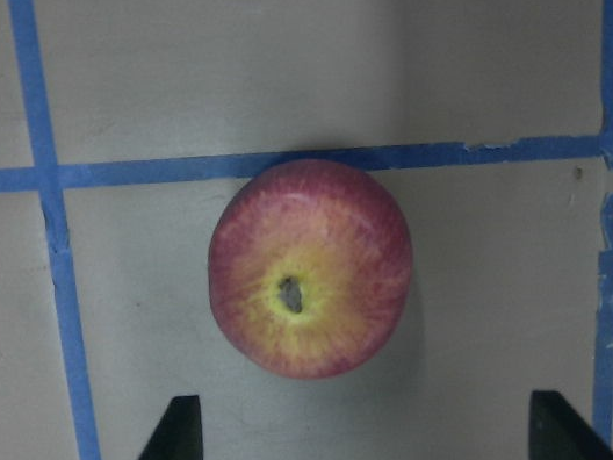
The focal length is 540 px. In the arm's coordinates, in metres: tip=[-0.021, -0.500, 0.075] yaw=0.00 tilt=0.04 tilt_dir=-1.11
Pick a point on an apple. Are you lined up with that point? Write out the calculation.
Apple: at (309, 270)
Where the gripper would land: (356, 372)
Gap right in the image ≈ -0.015 m
Gap up in the image ≈ 0.036 m
Image right, in the arm's axes = (cos(yaw), sin(yaw)) = (cos(0.00), sin(0.00)) = (1.000, 0.000)
Image up, in the arm's axes = (-sin(yaw), cos(yaw)) = (0.000, 1.000)
Move = gap right · image right + gap up · image up = -0.015 · (1.000, 0.000) + 0.036 · (0.000, 1.000) = (-0.015, 0.036) m
New position = tip + move = (-0.021, -0.500) + (-0.015, 0.036) = (-0.036, -0.464) m
Length of the move = √((-0.015)² + 0.036²) = 0.039 m
Lined up (within 0.02 m)? 0.039 ≥ 0.02, so no
